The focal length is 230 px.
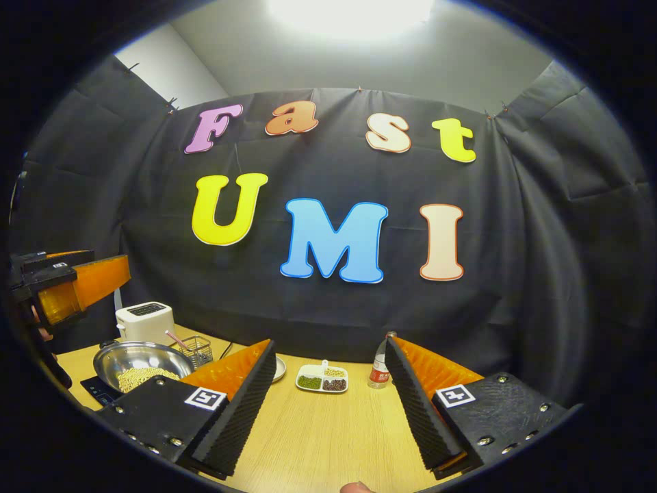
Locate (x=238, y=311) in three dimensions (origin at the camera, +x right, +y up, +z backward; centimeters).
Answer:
(-33.6, -27.2, -74.1)

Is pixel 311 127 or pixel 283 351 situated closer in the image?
pixel 283 351

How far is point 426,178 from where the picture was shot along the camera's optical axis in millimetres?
741

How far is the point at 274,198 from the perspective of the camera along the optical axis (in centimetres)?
78.3

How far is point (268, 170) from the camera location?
31.52 inches

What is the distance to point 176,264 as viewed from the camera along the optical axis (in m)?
0.77

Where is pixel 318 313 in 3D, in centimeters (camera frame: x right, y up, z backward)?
(-3.4, -26.2, -72.2)

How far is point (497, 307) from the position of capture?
623 mm

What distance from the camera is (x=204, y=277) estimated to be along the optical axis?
29.93 inches

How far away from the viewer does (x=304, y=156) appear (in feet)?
2.62

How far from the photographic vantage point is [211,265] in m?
0.76

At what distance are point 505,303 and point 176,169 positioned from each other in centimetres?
150.1

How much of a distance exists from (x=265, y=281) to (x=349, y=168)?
0.56 metres

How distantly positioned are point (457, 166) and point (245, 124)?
36.82 inches

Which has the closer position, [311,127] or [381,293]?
[381,293]

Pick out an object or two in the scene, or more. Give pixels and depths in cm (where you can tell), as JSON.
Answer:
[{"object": "bottle", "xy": [378, 370], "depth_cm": 53.0}, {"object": "white toaster", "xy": [145, 322]}, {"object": "wire basket", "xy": [196, 350]}, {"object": "divided dish", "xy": [322, 379], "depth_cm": 55.4}]

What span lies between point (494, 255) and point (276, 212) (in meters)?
0.85
